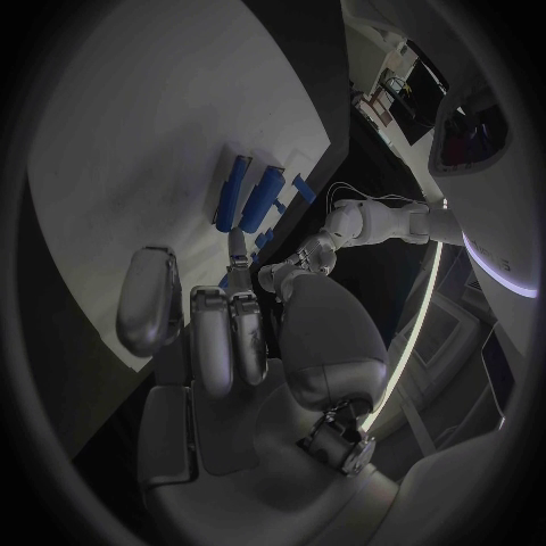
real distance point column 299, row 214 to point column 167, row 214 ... 59.8 centimeters
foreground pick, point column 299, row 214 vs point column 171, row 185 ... point column 171, row 185
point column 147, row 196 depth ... 7.2 centimeters
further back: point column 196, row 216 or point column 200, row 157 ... point column 196, row 216
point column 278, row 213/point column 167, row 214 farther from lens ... point column 278, row 213
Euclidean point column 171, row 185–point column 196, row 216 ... 4.4 centimeters
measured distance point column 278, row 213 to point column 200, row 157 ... 25.3 centimeters
